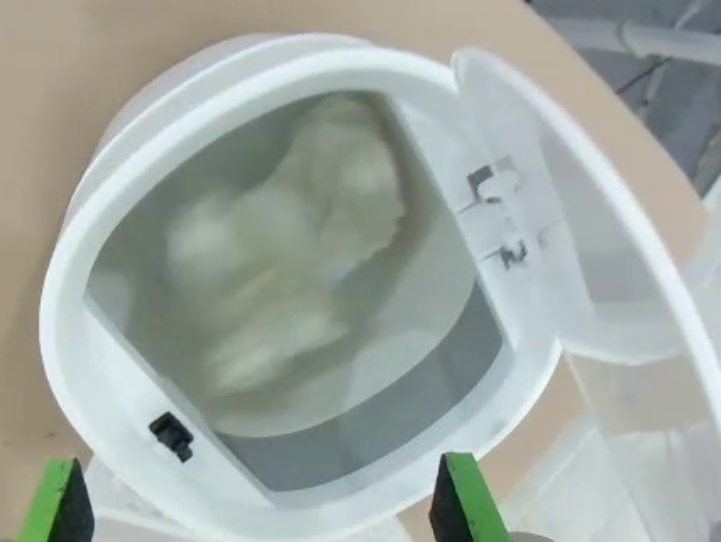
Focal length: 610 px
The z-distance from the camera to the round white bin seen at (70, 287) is 12.6 centimetres.
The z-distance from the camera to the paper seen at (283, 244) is 26.7 centimetres.
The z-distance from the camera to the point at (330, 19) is 24.9 centimetres.
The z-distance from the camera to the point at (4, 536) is 29.6 centimetres.
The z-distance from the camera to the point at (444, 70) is 13.2 centimetres.
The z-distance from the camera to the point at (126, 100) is 23.5 centimetres.
